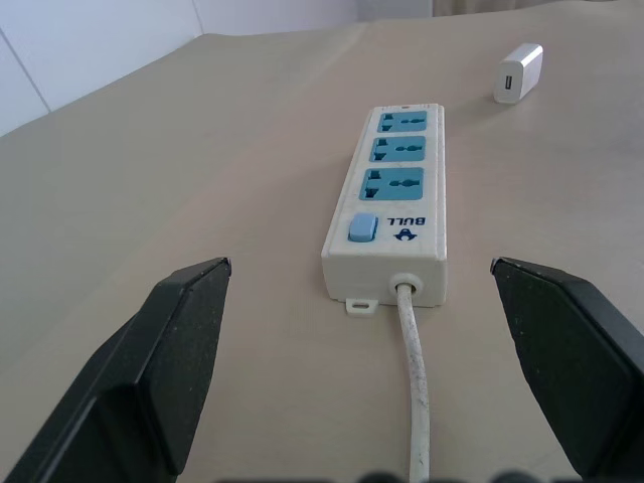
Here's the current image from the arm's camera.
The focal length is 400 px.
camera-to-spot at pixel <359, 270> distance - 179 millimetres
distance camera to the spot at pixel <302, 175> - 320 millimetres
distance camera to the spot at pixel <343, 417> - 154 millimetres
